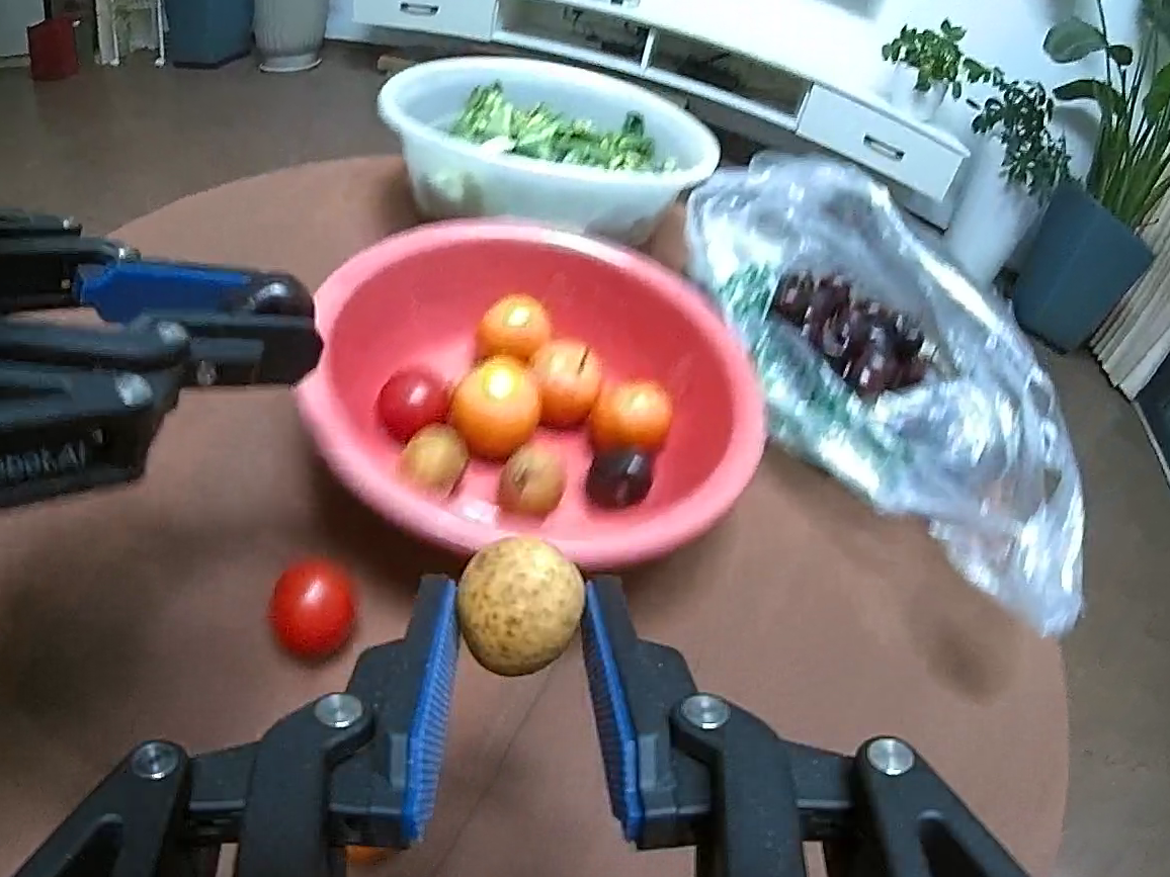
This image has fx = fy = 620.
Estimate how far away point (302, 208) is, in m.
0.41
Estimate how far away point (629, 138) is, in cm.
43.7
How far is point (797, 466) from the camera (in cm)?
30.1
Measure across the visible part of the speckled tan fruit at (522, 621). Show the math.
True size ≈ 2.7 cm
Edges: (516, 537), (527, 674)
Apparent size = √((527 − 516)² + (674 − 537)²) = 137 px
